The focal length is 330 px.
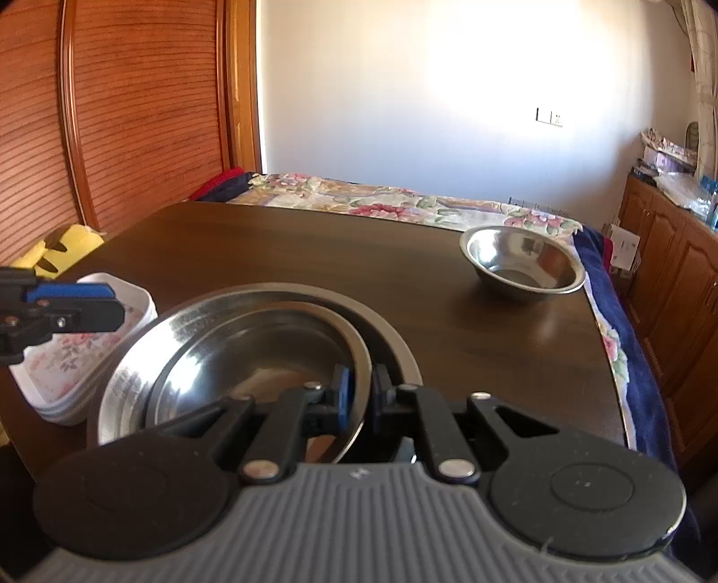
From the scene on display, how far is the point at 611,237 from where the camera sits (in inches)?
57.71

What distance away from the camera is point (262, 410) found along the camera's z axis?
85 millimetres

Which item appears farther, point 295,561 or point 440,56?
point 440,56

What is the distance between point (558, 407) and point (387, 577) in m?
0.216

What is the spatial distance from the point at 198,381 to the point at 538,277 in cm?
32.3

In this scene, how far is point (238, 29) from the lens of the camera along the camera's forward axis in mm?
1533

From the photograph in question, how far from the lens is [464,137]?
1745mm

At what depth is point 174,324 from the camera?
0.532 ft

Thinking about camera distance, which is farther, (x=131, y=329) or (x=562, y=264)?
(x=562, y=264)

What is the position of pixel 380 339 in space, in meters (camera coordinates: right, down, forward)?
(0.009, 0.021, 0.156)

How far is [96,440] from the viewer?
0.097 m

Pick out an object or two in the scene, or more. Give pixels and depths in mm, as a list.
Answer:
- small steel bowl (525,264): 325 mm
- larger bowl (391,345): 150 mm
- inner bowl (260,359): 180 mm

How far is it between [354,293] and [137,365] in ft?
0.667

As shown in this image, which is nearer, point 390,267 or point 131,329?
point 131,329

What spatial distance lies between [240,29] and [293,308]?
2.345 meters

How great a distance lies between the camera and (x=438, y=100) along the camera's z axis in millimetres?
1671

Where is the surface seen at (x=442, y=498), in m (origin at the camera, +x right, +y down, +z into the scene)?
(0.014, 0.035, 0.048)

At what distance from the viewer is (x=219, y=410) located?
80 millimetres
